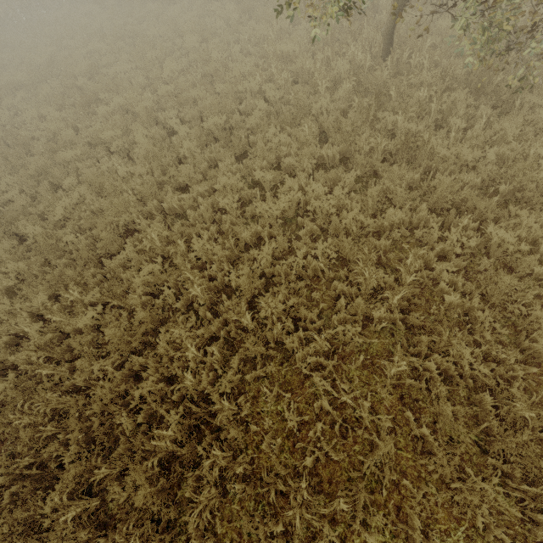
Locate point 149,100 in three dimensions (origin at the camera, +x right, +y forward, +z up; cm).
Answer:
(-421, 938, 591)

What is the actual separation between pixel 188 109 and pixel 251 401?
8.64 m

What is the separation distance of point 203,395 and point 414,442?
10.0 ft

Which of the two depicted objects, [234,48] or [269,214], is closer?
[269,214]

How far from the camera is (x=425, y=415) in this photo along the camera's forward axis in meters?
3.63

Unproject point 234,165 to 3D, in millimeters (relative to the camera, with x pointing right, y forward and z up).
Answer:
(-895, 6582, 2561)

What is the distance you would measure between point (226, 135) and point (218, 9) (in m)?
8.40

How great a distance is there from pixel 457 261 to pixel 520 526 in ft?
10.7

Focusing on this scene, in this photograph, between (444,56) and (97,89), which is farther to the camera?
(97,89)

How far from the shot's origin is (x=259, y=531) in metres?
3.17

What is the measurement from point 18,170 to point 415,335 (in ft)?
39.7

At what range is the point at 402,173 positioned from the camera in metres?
5.38

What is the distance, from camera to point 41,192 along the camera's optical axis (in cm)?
778

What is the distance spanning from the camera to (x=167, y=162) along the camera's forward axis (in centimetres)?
732

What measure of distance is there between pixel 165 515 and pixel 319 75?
9.01m

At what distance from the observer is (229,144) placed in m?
6.94

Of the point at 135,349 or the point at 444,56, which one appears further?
the point at 444,56

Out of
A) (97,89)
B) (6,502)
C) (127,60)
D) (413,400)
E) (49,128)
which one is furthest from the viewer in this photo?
(127,60)

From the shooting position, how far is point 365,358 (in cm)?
414

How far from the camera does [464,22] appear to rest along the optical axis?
4.71 metres

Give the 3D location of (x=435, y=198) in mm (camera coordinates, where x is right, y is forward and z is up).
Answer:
(2983, 4934, 1318)

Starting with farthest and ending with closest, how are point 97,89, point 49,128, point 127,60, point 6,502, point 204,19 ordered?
point 204,19, point 127,60, point 97,89, point 49,128, point 6,502

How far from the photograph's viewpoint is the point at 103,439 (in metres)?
4.35
